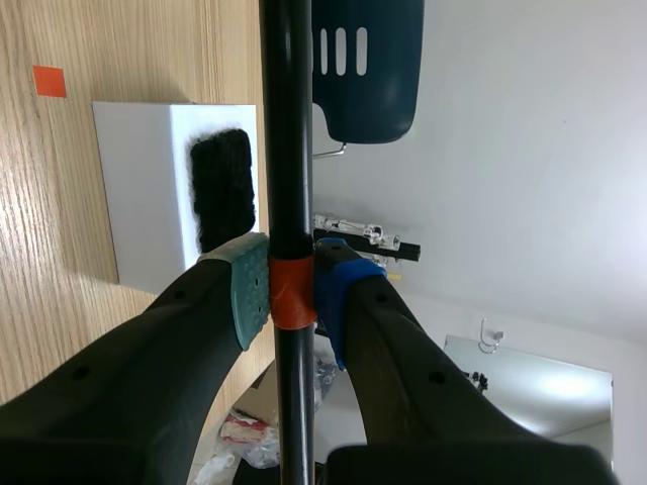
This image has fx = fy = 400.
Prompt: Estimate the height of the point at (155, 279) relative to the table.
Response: 47 millimetres

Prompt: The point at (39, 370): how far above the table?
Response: 0 millimetres

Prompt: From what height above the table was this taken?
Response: 285 millimetres

